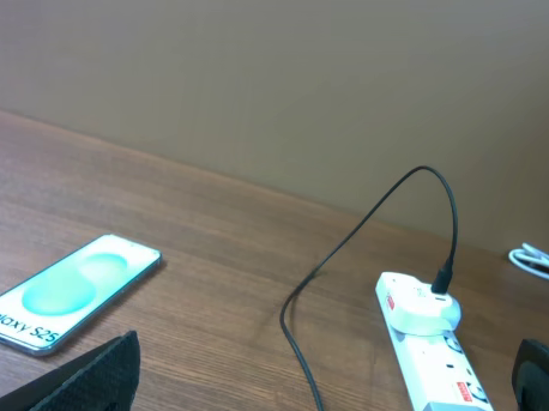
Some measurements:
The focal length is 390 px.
- If the phone were pushed a little toward the right edge of the frame, would it get farther from the centre?
- no
- If I nudge the white plug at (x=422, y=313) closer to the phone, which way does it travel in the photo, right or left?
- left
